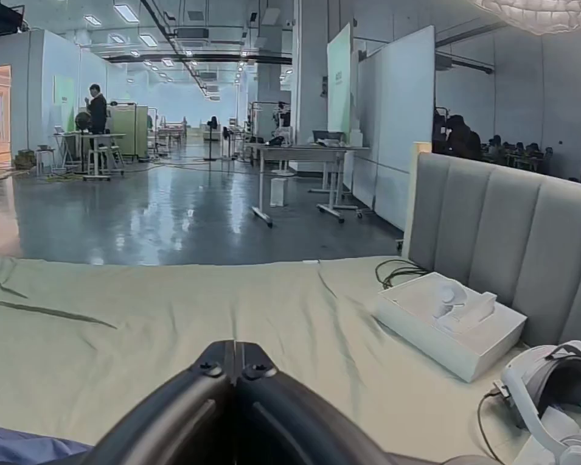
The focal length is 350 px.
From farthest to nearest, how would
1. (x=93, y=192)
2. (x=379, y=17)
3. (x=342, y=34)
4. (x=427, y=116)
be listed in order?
(x=379, y=17)
(x=93, y=192)
(x=342, y=34)
(x=427, y=116)

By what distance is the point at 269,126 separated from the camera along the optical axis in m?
6.761

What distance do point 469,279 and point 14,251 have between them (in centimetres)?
278.6

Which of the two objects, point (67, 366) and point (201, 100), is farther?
point (201, 100)

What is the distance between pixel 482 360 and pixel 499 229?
1.068 feet

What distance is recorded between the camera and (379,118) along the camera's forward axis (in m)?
3.495

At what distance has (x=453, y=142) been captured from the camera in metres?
3.738

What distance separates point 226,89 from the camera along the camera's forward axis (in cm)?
661.2

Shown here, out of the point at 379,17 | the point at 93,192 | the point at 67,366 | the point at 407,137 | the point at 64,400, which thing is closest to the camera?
the point at 64,400

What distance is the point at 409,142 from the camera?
2.894 metres

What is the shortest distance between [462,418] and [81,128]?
6699mm

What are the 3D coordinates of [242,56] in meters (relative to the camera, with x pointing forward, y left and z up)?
(6.502, 0.908, 3.635)

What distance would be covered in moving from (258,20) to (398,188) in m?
5.641

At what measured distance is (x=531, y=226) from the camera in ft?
2.104

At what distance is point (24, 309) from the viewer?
61.9cm

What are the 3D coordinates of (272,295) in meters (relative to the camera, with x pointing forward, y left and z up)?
(0.868, 0.042, -0.159)

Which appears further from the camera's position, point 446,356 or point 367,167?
point 367,167

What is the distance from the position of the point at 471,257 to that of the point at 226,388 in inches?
35.14

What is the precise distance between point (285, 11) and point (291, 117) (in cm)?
257.5

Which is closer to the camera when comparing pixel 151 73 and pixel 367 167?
pixel 367 167

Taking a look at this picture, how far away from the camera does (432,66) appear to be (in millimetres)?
2360

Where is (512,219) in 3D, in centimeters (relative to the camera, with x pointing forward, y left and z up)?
(69.6, -50.7, 1.8)

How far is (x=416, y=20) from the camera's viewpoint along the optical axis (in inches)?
235.43
